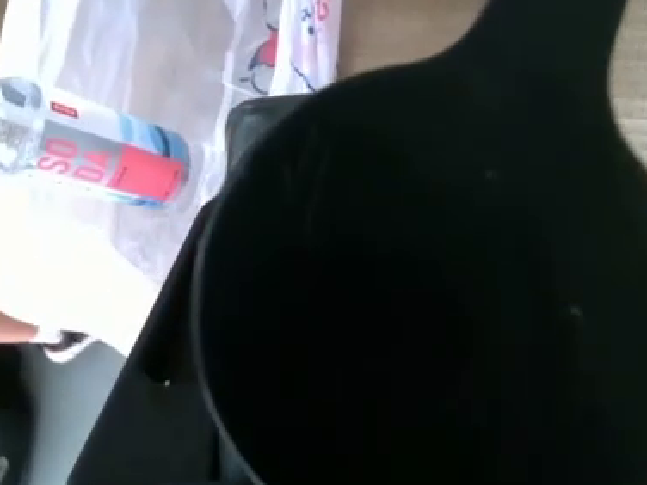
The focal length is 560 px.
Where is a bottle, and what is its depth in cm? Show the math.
Position in the image: (42, 135)
Opposite edges: (40, 181), (60, 94)
Size in pixels = √((60 − 40)² + (181 − 94)²) = 89 px
Real size ≈ 5.1 cm
Depth = focal length × real size ÷ size in pixels = 560 × 5.1 ÷ 89 = 32.1 cm
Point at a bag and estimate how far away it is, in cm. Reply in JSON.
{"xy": [174, 24], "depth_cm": 45.5}
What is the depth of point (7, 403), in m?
1.739
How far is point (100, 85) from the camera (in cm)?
43.1
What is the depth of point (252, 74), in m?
0.408
